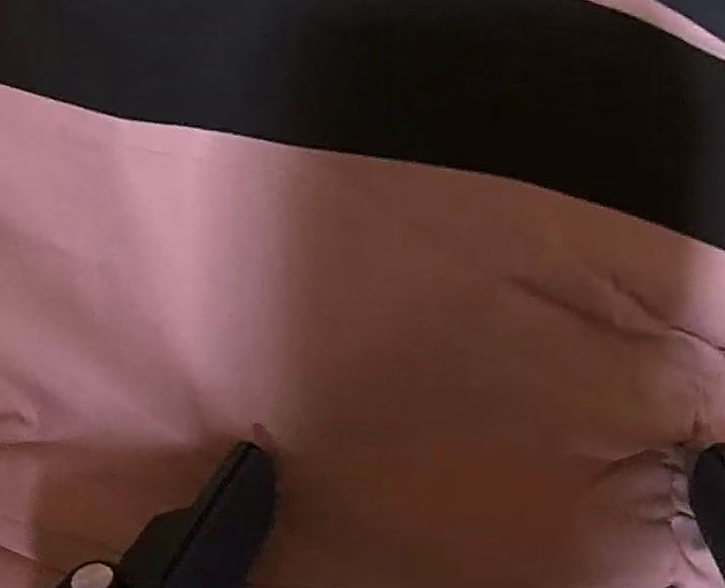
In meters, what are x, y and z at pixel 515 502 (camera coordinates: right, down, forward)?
(0.026, 0.037, 0.100)

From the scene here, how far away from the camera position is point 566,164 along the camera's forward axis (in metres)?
0.10

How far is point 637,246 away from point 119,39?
0.398 ft

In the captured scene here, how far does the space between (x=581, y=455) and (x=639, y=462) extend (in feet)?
0.04

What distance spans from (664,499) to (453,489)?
0.129 ft

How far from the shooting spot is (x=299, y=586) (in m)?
0.10

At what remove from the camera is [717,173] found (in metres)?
0.09

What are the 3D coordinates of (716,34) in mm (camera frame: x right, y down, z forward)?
(101, -79, 147)

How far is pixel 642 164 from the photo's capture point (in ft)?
0.32

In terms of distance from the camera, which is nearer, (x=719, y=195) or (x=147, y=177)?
(x=719, y=195)

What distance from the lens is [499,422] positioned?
0.10 m

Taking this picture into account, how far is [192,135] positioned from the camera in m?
0.12

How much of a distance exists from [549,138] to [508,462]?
2.26 inches

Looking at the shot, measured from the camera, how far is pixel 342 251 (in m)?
0.11

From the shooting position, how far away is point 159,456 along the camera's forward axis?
11.1 centimetres

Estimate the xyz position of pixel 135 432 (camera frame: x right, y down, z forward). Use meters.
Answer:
(-0.046, 0.027, 0.113)

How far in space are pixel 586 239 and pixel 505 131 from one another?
0.02 meters

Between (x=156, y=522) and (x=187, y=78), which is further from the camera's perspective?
(x=187, y=78)

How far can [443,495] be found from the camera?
0.332ft

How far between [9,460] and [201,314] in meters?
0.06
